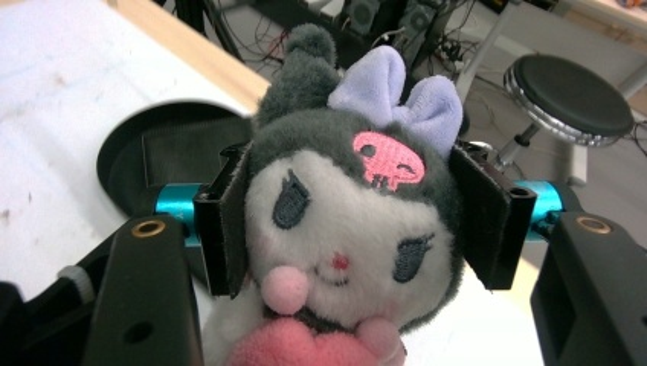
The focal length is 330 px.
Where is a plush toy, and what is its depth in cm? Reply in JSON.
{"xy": [353, 200], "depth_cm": 8.1}
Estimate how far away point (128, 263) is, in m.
0.061
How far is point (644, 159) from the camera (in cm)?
158.8
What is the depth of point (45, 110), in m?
0.355
